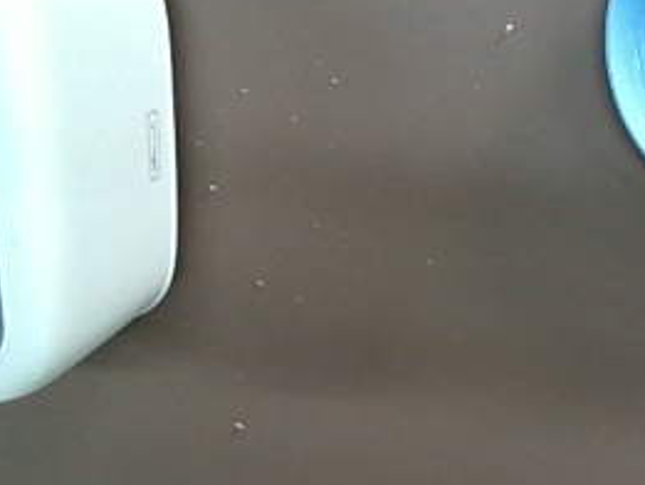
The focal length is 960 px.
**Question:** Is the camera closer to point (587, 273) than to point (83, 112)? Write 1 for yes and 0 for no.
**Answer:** 0

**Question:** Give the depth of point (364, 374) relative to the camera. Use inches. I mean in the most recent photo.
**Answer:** approximately 23.9 inches

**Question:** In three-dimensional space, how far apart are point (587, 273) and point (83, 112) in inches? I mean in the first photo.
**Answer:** approximately 11.4 inches

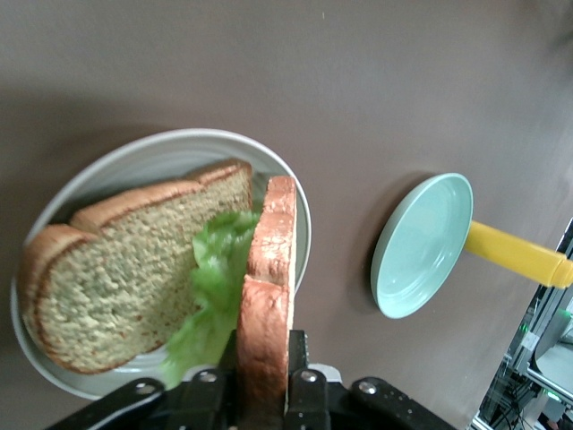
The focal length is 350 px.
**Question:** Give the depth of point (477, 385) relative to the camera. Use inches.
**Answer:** approximately 43.2 inches

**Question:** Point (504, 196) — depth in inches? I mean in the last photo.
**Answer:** approximately 24.0 inches

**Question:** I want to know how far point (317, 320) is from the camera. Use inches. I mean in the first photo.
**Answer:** approximately 23.8 inches

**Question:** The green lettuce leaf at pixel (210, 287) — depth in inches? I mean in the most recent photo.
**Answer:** approximately 8.3 inches

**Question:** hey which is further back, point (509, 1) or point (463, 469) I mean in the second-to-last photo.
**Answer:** point (463, 469)

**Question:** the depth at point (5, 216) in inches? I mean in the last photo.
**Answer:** approximately 7.0 inches

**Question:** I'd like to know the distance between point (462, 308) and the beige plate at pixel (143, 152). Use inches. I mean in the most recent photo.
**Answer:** approximately 27.5 inches

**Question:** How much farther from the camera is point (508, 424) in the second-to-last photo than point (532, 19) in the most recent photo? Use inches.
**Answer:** 6.2 inches

